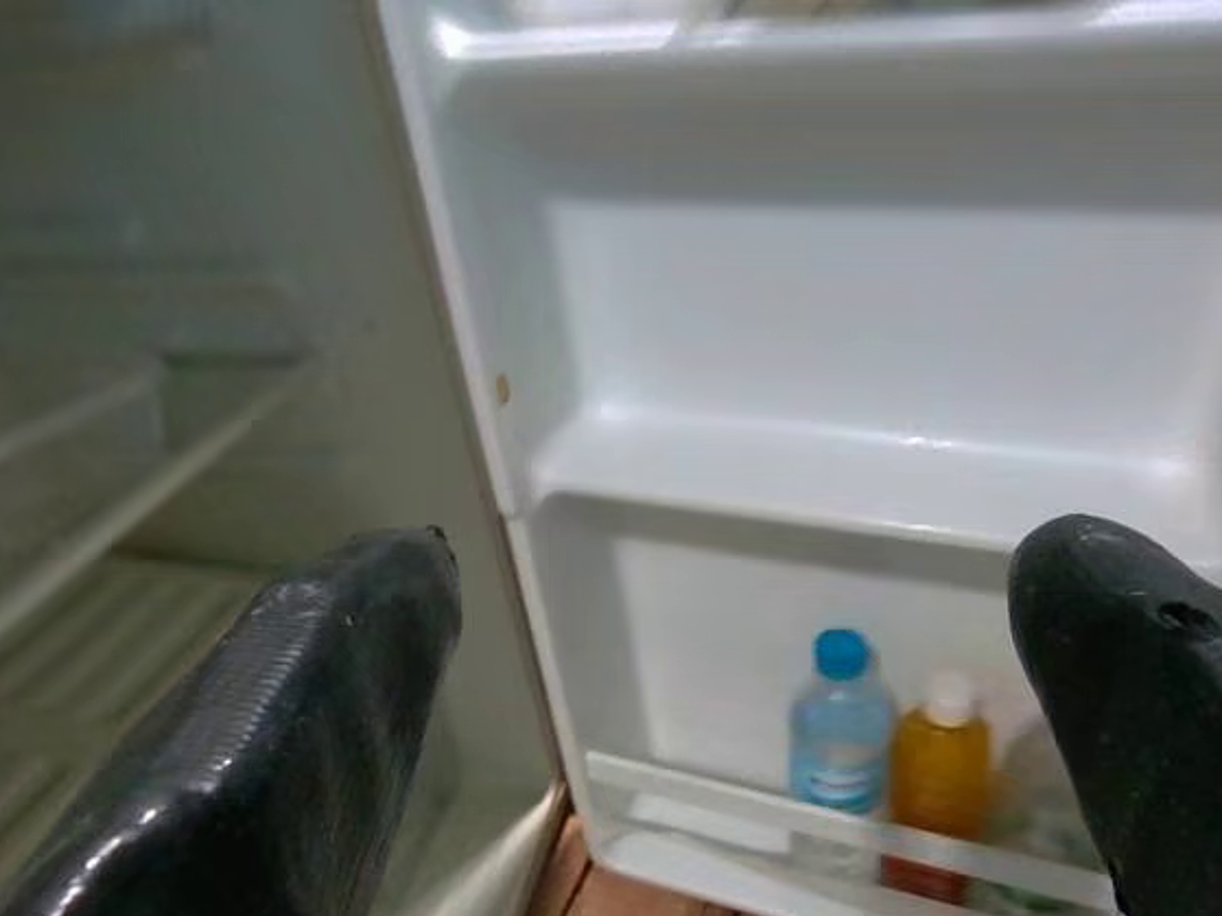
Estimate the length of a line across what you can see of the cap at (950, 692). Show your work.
Actual size ≈ 3.0 cm
Edges: (950, 672), (950, 726)
Apparent size = 726 − 672 = 54 px
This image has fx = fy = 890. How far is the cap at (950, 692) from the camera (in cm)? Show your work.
Distance from the camera = focal length × actual size ÷ apparent size = 890 × 3.0 ÷ 54 = 49.4 cm
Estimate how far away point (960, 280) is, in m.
0.379
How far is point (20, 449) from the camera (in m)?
0.359
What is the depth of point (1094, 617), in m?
0.084
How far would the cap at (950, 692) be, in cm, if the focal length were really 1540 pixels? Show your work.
Distance from the camera = focal length × actual size ÷ apparent size = 1540 × 3.0 ÷ 54 = 85.6 cm
